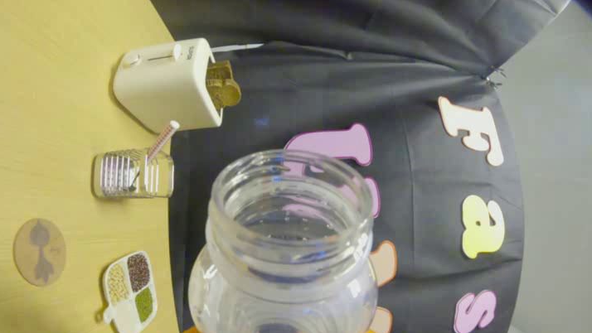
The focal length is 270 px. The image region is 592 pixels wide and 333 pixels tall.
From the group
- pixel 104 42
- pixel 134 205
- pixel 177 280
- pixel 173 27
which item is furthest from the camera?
pixel 173 27

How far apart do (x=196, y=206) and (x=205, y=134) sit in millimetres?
252

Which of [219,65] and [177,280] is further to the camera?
[177,280]

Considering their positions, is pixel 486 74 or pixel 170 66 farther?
pixel 486 74

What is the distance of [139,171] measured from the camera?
33.5 cm

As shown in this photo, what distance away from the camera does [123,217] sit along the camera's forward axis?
39.1cm

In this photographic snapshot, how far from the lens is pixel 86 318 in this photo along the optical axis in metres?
0.225

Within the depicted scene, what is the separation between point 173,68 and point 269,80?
1.764ft

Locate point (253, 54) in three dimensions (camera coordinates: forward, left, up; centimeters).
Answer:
(89.8, 14.4, 47.2)

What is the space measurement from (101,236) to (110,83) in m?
0.293

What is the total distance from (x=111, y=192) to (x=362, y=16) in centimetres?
89.9

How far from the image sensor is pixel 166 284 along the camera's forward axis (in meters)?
0.489

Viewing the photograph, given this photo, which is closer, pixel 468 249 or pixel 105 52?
pixel 105 52

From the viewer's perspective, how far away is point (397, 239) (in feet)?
2.411

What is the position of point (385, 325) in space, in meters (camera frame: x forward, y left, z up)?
(0.650, -0.281, -0.533)

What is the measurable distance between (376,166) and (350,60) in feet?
1.545

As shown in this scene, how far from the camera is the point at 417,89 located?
918 mm

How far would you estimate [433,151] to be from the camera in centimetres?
84.1

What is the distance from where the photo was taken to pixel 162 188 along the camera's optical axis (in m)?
0.388

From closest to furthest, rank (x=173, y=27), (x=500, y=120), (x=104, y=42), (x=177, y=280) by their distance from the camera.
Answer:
1. (x=104, y=42)
2. (x=177, y=280)
3. (x=173, y=27)
4. (x=500, y=120)

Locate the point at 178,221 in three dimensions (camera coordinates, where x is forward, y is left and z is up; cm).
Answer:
(70.1, 33.1, -16.8)

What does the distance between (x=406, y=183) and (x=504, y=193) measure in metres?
0.490

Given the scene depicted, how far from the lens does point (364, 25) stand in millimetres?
800
